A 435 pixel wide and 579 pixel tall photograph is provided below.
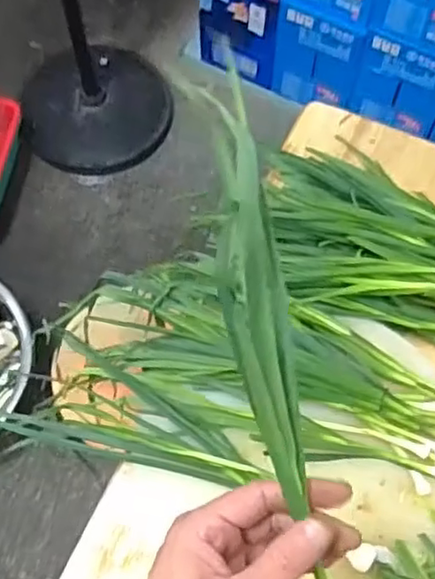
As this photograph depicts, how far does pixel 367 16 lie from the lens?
5.123 ft

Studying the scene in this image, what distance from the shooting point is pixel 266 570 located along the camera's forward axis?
1.006 ft

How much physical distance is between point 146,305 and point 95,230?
95.6 centimetres

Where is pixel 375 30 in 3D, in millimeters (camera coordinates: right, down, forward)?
(368, -584, 1576)

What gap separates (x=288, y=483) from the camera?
1.059 feet

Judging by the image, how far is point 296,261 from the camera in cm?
75.4

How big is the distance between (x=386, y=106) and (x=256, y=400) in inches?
60.37

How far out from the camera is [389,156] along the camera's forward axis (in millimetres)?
919

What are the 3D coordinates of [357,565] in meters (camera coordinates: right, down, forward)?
(0.141, 0.277, 0.603)

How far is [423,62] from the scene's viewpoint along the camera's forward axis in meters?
1.579

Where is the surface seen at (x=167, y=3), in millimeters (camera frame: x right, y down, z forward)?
(-146, -856, 2142)

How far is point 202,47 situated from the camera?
188.5cm

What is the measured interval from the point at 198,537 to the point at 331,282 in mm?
467

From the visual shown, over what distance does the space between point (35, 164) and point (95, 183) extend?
6.26 inches

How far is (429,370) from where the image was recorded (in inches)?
28.43

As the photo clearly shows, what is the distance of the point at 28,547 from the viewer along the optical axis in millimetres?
1357

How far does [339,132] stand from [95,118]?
1040 millimetres
